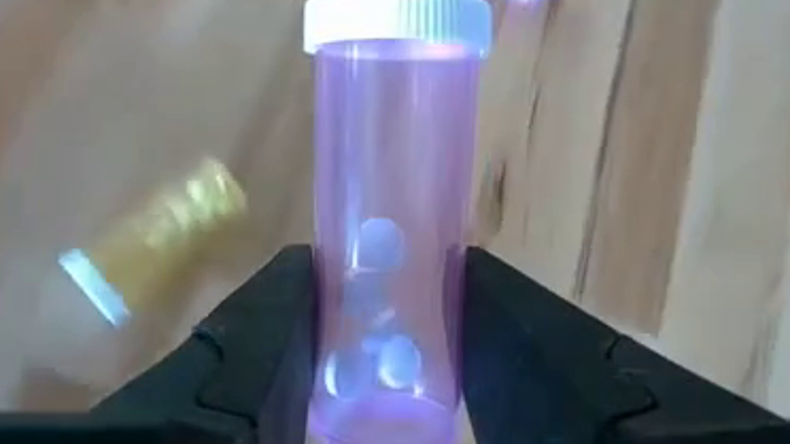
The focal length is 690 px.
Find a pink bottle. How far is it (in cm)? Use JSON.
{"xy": [396, 39], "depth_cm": 9.4}
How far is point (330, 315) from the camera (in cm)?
9.8
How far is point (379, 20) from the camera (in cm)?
9.3
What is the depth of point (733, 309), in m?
0.28
